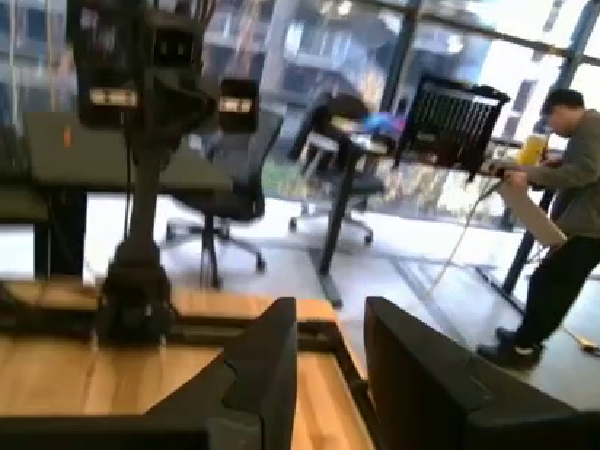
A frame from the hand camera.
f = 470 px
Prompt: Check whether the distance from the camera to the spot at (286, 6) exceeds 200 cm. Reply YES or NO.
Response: YES

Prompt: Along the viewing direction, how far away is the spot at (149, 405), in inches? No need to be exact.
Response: 26 in

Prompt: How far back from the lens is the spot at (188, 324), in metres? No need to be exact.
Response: 0.85 m

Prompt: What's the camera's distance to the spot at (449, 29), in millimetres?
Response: 3850 mm

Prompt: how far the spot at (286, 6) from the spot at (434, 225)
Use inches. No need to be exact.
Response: 89 in

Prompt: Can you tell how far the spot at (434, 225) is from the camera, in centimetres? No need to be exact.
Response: 438 cm

